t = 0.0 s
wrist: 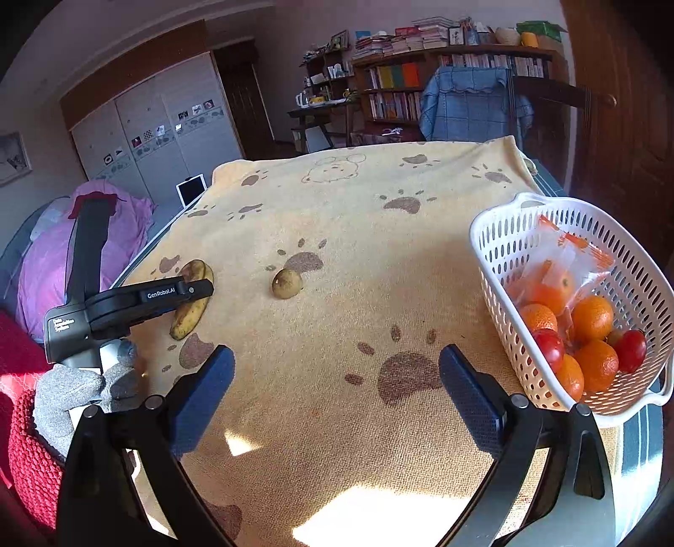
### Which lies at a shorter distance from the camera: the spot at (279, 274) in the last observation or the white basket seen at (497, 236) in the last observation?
The white basket seen at (497, 236) in the last observation

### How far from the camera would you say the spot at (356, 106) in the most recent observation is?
1881 millimeters

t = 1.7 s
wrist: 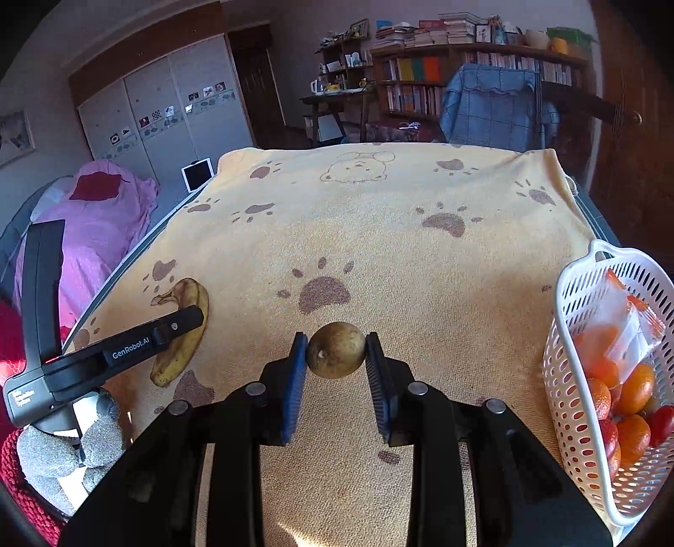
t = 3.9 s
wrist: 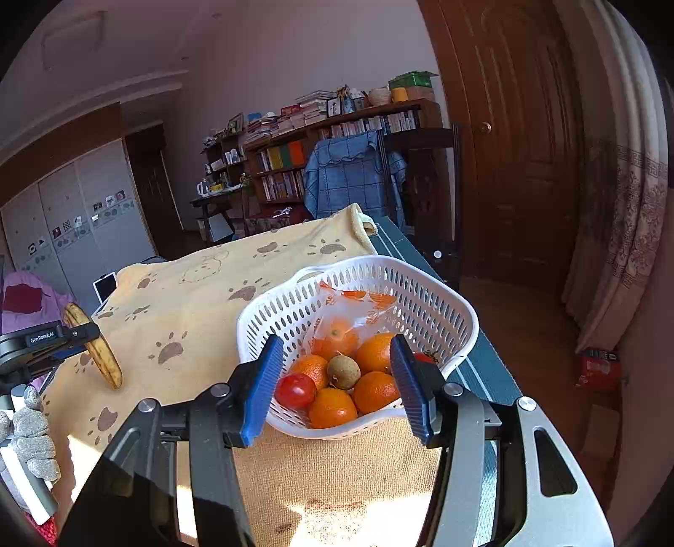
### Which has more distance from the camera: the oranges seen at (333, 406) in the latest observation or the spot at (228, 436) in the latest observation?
The oranges seen at (333, 406) in the latest observation

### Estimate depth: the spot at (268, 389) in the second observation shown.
79 millimeters

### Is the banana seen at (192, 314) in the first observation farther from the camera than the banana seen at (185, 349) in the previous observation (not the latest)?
Yep

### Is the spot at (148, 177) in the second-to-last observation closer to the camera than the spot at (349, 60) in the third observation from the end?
Nope

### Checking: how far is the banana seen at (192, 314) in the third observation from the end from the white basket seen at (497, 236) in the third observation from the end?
281 millimeters

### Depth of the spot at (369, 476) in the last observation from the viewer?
141 millimeters

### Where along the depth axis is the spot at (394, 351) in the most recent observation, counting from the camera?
110 millimeters

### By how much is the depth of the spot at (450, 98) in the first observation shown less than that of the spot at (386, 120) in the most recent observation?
244 millimeters

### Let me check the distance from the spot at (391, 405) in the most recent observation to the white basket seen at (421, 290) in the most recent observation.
125 millimeters

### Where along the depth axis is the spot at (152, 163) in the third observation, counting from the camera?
4076 millimeters

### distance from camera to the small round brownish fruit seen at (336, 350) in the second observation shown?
111 millimeters

